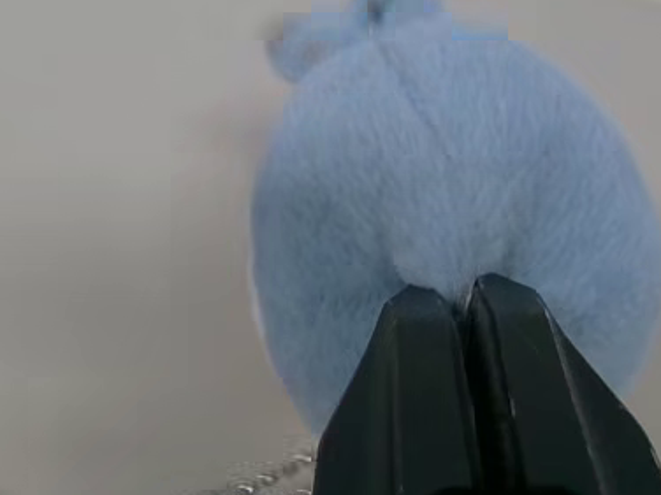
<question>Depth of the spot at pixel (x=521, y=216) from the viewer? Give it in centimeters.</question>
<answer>10.0</answer>
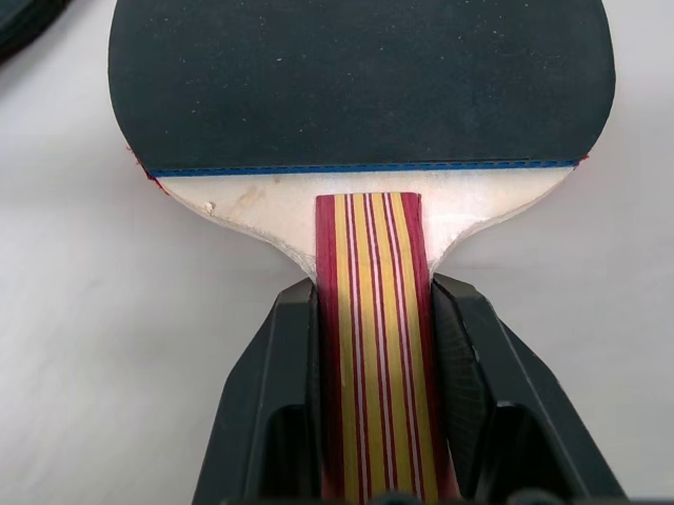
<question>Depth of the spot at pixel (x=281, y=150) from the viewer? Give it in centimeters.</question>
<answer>10.4</answer>
